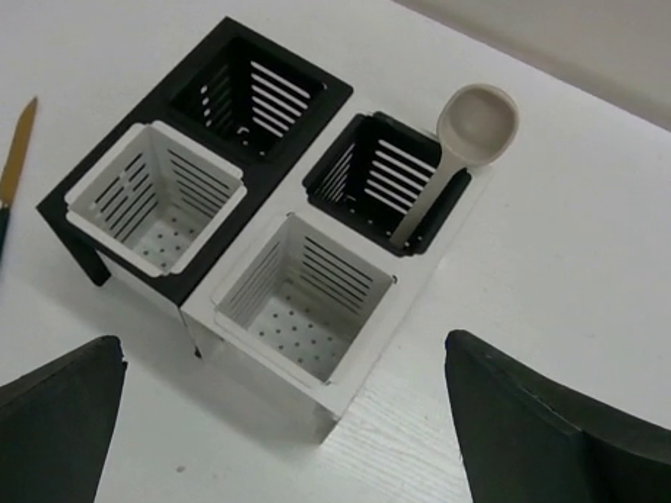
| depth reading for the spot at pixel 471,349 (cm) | 12.8 |
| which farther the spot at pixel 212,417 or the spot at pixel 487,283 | spot at pixel 487,283 |
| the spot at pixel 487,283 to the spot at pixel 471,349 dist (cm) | 37.0 |
